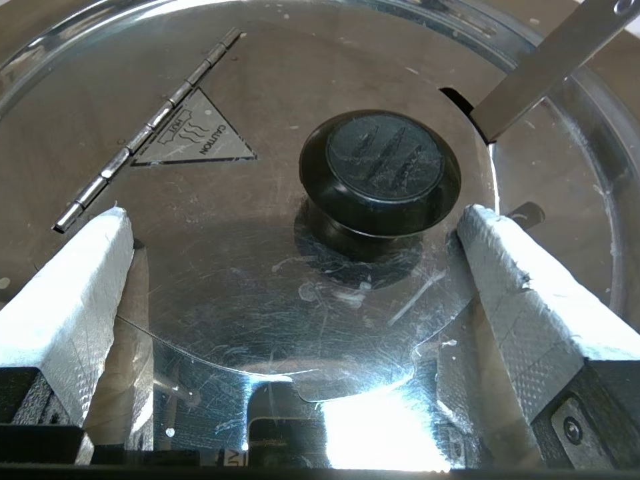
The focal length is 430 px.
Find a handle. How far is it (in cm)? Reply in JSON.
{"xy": [545, 67], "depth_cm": 13.8}
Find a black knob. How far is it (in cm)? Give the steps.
Location: (380, 169)
Endpoints: (308, 138), (451, 209)
Span in the image = √((451 − 308)² + (209 − 138)²) = 160 px
Actual span ≈ 4.3 cm
Depth = focal length × actual span ÷ span in the image = 430 × 4.3 ÷ 160 = 11.6 cm
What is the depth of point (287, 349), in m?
0.115
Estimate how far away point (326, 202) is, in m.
0.115
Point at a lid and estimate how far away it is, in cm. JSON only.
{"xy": [245, 294], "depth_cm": 12.3}
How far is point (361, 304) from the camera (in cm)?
12.0
